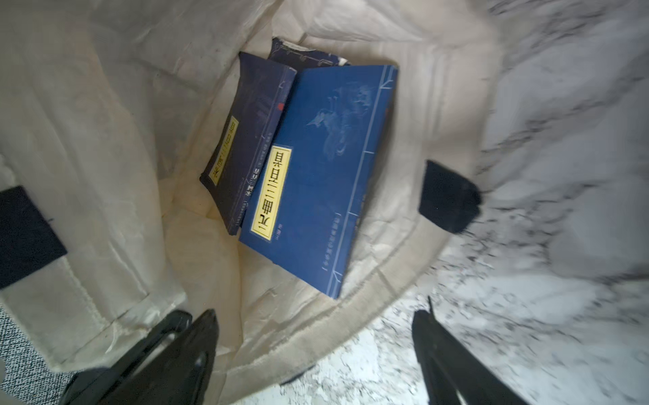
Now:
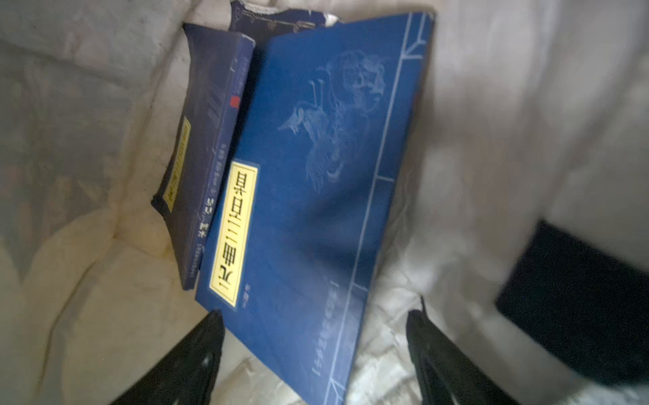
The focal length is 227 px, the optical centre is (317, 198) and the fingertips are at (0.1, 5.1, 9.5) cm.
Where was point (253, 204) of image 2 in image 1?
[287, 172]
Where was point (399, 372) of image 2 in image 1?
[373, 264]
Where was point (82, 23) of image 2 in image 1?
[186, 52]
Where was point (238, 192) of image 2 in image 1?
[276, 165]
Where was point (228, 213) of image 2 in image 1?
[268, 179]
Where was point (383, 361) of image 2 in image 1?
[365, 261]
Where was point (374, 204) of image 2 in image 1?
[363, 166]
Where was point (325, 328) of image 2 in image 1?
[331, 241]
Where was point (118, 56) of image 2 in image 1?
[199, 72]
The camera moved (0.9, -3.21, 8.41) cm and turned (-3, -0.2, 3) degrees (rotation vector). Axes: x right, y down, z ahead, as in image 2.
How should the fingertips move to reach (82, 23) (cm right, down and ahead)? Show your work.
In image 1: (186, 52)
Lens distortion: small
Without the rotation = (186, 52) rotated by (3, 0.2, -3) degrees = (174, 42)
Shift in x = 174 - 82 = 92 px
Pixels from centre = 174 - 317 = -143 px
Depth = (focal length * move right - pixels from centre * move ahead) / shift = (227 * 0.9 - (-143) * 8.41) / 92 = (204.3 - (-1202.63)) / 92 = 1406.93 / 92 = 15.3 cm
Right of the camera: about -15.8 cm
Down from the camera: about -11.0 cm
From the fingertips = (right, down, depth) - fingertips = (-15.8, -11.0, 15.3) - (0.1, 5.1, 9.5) = (-15.9, -16.1, 5.8) cm
Between the fingers? no
